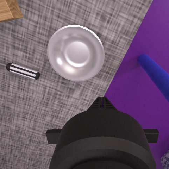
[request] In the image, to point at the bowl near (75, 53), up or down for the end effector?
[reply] up
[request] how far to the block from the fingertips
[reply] 24.7 cm
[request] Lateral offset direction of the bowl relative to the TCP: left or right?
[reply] left
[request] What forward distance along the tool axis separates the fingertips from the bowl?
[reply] 17.0 cm
